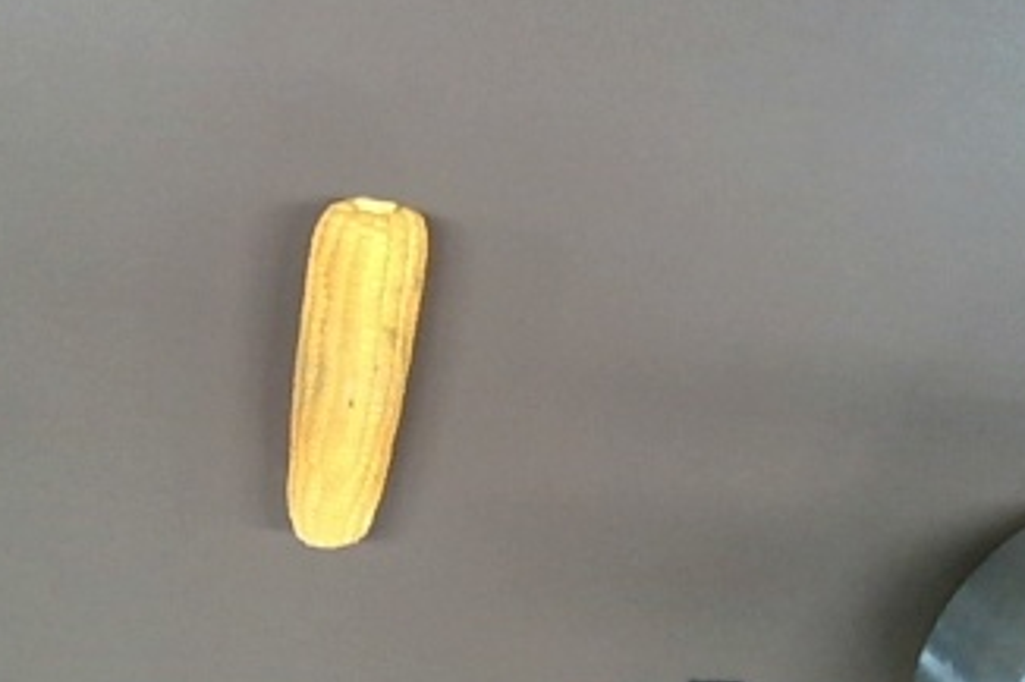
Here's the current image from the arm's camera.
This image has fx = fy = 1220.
From this photo, how wide is the corn (m)?
=> about 0.049m
Longest side of the corn — how long (m)?
=> about 0.153m
